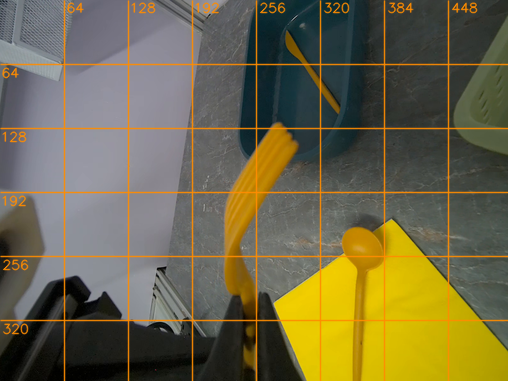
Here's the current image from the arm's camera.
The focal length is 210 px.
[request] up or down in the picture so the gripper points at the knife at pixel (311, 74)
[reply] Up.
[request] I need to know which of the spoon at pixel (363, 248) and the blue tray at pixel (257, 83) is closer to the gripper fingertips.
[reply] The spoon.
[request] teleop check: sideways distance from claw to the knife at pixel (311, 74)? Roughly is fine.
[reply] 9 centimeters right.
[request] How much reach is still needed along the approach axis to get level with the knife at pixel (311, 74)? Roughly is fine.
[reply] Approx. 28 centimeters.
